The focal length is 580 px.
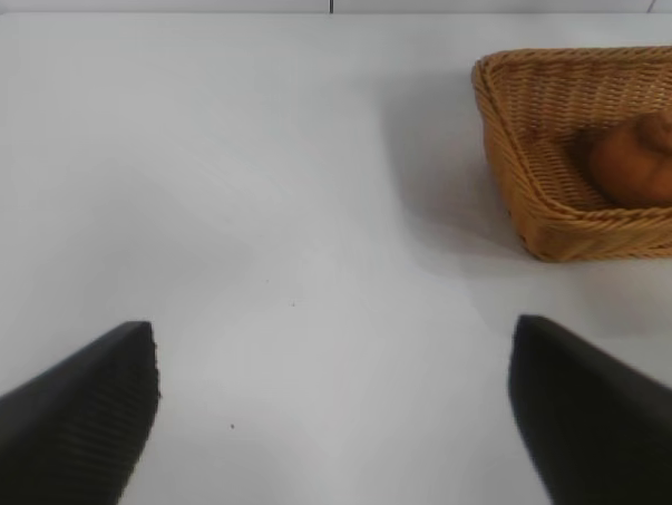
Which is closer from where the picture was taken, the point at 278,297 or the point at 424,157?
the point at 278,297

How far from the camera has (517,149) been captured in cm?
42.2

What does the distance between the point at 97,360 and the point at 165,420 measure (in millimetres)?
292

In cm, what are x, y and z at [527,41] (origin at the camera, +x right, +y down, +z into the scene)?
(23.2, -25.5, 68.8)

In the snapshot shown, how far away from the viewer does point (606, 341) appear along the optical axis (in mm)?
415

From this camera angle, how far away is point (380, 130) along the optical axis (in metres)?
0.561

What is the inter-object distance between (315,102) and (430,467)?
0.379 metres

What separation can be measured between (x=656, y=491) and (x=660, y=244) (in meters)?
0.413

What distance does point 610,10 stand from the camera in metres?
0.741

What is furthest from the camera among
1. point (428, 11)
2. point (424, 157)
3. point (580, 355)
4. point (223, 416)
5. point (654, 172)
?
point (428, 11)

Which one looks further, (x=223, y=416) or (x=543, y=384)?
(x=223, y=416)

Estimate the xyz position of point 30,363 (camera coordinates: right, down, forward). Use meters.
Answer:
(-0.204, 0.074, 0.390)

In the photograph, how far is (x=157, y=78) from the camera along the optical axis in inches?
23.93

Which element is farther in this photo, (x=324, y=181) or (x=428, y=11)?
(x=428, y=11)

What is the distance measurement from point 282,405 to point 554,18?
61.6 centimetres

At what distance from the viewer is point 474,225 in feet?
1.577

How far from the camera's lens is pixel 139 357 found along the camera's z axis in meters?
0.113

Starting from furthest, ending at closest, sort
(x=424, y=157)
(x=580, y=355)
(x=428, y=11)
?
(x=428, y=11), (x=424, y=157), (x=580, y=355)

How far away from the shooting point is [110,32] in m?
0.662

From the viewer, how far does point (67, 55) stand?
0.628 meters

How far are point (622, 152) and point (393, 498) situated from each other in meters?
0.327

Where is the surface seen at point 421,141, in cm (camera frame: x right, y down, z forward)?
(8.3, -10.8, 55.2)

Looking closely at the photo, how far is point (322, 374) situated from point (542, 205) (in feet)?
0.617
